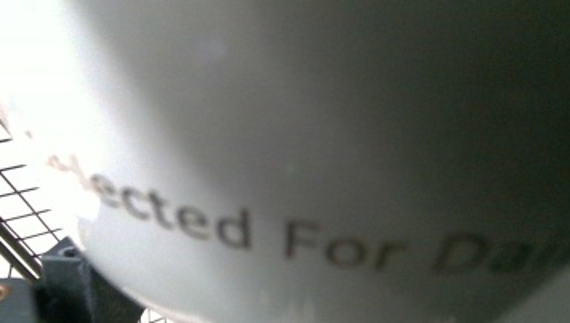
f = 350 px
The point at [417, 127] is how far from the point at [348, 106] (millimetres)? 8 mm or so.
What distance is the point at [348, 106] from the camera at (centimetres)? It's about 3.7 cm away.
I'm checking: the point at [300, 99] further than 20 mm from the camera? yes
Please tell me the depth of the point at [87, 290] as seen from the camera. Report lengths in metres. Roughly 0.064 m from the viewpoint.
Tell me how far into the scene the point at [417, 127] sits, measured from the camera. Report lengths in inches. Looks like 1.5 in.
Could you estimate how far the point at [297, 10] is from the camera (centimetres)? Its depth is about 3.5 cm.
